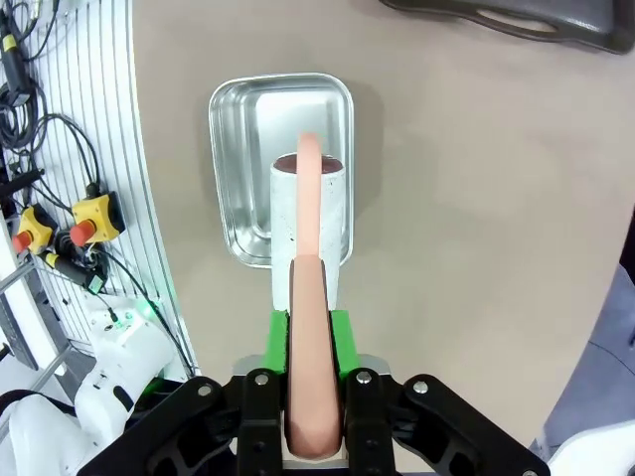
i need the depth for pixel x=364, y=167 around 358mm
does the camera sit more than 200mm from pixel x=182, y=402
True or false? false
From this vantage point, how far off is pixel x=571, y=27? around 240mm
